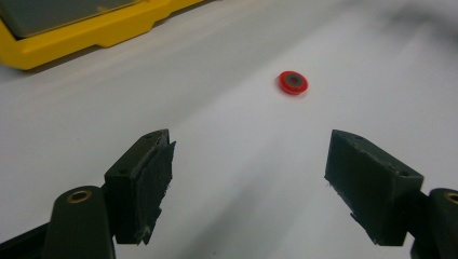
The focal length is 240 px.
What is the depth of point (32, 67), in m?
0.192
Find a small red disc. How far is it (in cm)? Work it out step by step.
Location: (293, 81)
Opposite edges: (280, 83), (307, 83)
Span in pixels = 307 - 280 = 27 px
Actual span: about 2.7 cm
Depth = focal length * actual span / span in pixels = 240 * 2.7 / 27 = 24.0 cm
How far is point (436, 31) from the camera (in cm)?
33.7
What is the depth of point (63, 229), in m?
0.053
